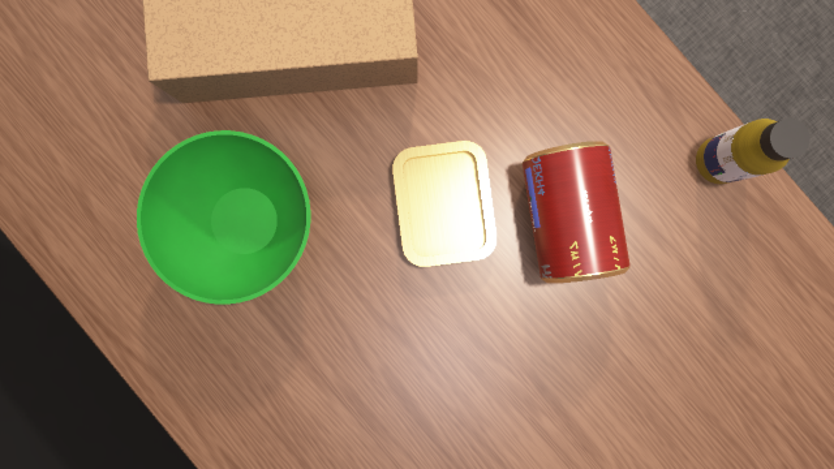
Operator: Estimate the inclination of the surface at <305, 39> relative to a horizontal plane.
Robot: 0 deg
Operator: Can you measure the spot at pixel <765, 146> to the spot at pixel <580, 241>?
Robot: 15.6 centimetres
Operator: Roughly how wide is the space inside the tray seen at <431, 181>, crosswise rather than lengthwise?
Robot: 6.7 centimetres
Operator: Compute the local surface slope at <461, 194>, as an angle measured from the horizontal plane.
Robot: 0 deg
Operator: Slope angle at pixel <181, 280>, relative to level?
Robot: 66 deg
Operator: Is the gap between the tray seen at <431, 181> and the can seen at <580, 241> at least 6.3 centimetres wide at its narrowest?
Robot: no
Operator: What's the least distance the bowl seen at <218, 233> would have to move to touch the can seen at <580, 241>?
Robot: 18.3 centimetres
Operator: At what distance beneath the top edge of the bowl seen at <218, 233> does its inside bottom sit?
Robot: 5.5 centimetres
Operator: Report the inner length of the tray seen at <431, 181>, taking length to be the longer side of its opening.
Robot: 8.9 centimetres
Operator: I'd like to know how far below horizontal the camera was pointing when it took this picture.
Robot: 88 deg
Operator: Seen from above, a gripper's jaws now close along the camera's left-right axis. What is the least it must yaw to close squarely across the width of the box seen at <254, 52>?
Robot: 84 deg
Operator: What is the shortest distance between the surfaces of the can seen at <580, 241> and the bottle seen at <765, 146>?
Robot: 9.2 centimetres
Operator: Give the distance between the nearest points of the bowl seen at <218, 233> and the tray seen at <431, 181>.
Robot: 8.0 centimetres
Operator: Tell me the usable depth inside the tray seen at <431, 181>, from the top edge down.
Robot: 1.0 centimetres
